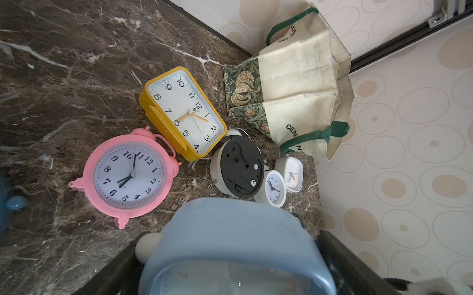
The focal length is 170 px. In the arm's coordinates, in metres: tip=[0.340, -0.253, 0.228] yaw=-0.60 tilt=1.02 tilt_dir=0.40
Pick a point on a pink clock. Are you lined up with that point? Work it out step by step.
Pink clock: at (130, 169)
Where the gripper would land if lowered straight down: (141, 220)
Gap right in the picture ≈ -0.030 m
Gap up in the picture ≈ 0.065 m
Picture right, in the arm's axes = (cos(yaw), sin(yaw)) = (cos(-0.60), sin(-0.60)) = (0.825, -0.565)
Picture up, in the arm's axes = (-sin(yaw), cos(yaw)) = (0.565, 0.825)
Move = gap right · picture right + gap up · picture up = -0.030 · (0.825, -0.565) + 0.065 · (0.565, 0.825) = (0.012, 0.071) m
New position = tip + move = (0.340, -0.253) + (0.012, 0.071) = (0.352, -0.182) m
Distance to move = √(0.012² + 0.071²) = 0.072 m
Lined up (within 0.02 m)? 0.072 ≥ 0.02, so no
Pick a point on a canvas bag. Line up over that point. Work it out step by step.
Canvas bag: at (289, 90)
Where the gripper would land if lowered straight down: (141, 220)
Gap right in the picture ≈ 0.216 m
Gap up in the picture ≈ 0.240 m
Picture right, in the arm's axes = (cos(yaw), sin(yaw)) = (cos(-0.60), sin(-0.60)) = (0.825, -0.565)
Picture up, in the arm's axes = (-sin(yaw), cos(yaw)) = (0.565, 0.825)
Move = gap right · picture right + gap up · picture up = 0.216 · (0.825, -0.565) + 0.240 · (0.565, 0.825) = (0.314, 0.076) m
New position = tip + move = (0.340, -0.253) + (0.314, 0.076) = (0.654, -0.177) m
Distance to move = √(0.314² + 0.076²) = 0.323 m
Lined up before moving (within 0.02 m)? 0.323 ≥ 0.02, so no
